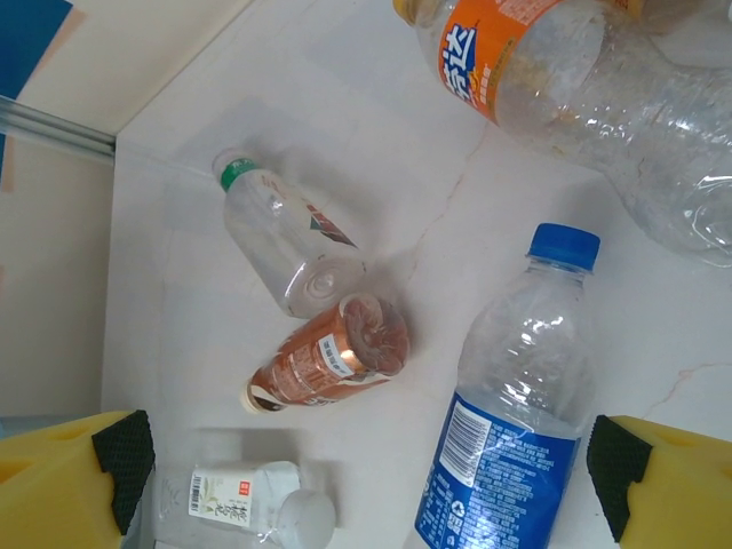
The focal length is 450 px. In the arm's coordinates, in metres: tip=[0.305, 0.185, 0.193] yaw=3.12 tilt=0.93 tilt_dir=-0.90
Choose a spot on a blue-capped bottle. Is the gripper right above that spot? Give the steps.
Blue-capped bottle: pixel (519, 412)
Spot straight below the gripper: (590, 395)
Gap right in the picture ≈ -0.022 m
Gap up in the picture ≈ -0.006 m
Picture right, in the arm's axes = (cos(yaw), sin(yaw)) = (cos(3.12), sin(3.12)) = (-1.000, 0.022)
Picture up, in the arm's axes = (-sin(yaw), cos(yaw)) = (-0.022, -1.000)
Move = gap right × picture right + gap up × picture up = -0.022 × (-1.000, 0.022) + (-0.006) × (-0.022, -1.000) = (0.022, 0.006) m
New position = tip + move = (0.305, 0.185) + (0.022, 0.006) = (0.327, 0.191) m
Distance to move = √(0.022² + 0.006²) = 0.023 m
Lined up (within 0.02 m)? 0.023 ≥ 0.02, so no
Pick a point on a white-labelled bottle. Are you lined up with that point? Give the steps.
White-labelled bottle: pixel (303, 257)
Spot straight below the gripper: (590, 395)
Gap right in the picture ≈ -0.152 m
Gap up in the picture ≈ 0.083 m
Picture right, in the arm's axes = (cos(yaw), sin(yaw)) = (cos(3.12), sin(3.12)) = (-1.000, 0.022)
Picture up, in the arm's axes = (-sin(yaw), cos(yaw)) = (-0.022, -1.000)
Move = gap right × picture right + gap up × picture up = -0.152 × (-1.000, 0.022) + 0.083 × (-0.022, -1.000) = (0.150, -0.086) m
New position = tip + move = (0.305, 0.185) + (0.150, -0.086) = (0.455, 0.099) m
Distance to move = √(0.150² + (-0.086)²) = 0.173 m
Lined up (within 0.02 m)? 0.173 ≥ 0.02, so no
